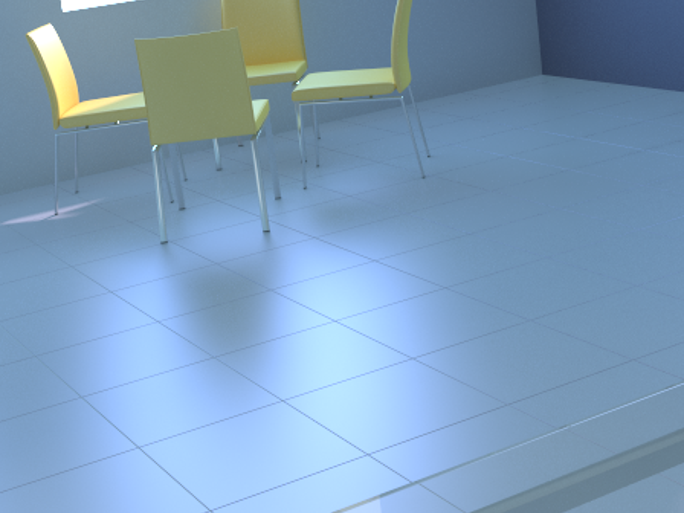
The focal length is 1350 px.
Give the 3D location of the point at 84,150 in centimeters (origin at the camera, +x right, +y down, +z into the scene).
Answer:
(-111, -46, 581)

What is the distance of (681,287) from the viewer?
3541 mm

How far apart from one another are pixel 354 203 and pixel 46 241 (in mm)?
1103

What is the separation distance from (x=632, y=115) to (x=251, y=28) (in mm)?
1680

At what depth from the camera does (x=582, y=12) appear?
651 cm

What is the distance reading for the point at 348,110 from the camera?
252 inches

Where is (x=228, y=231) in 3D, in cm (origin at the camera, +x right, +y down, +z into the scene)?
(-39, -9, 465)

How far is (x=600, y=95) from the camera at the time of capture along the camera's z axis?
620 centimetres

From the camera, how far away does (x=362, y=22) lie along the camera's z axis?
635cm

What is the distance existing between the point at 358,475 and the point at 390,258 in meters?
1.46

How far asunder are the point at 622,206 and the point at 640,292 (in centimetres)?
85

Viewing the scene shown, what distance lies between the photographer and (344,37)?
6.32 m

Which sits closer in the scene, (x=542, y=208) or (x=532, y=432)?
(x=532, y=432)

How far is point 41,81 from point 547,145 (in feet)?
6.96

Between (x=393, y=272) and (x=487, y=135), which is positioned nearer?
(x=393, y=272)

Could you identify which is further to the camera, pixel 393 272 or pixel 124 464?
pixel 393 272

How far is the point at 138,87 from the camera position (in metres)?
5.87

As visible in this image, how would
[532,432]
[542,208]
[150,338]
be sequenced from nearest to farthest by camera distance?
[532,432]
[150,338]
[542,208]

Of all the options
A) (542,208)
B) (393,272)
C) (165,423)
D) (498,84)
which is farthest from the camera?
(498,84)

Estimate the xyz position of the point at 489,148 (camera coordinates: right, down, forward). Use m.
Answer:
(0.59, -0.43, 5.40)

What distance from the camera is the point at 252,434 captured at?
298cm

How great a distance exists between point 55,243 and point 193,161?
121 cm

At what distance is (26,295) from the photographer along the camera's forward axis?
13.8 ft
